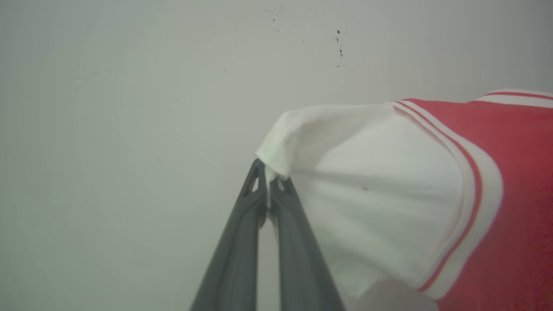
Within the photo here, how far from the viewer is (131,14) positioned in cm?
33.2
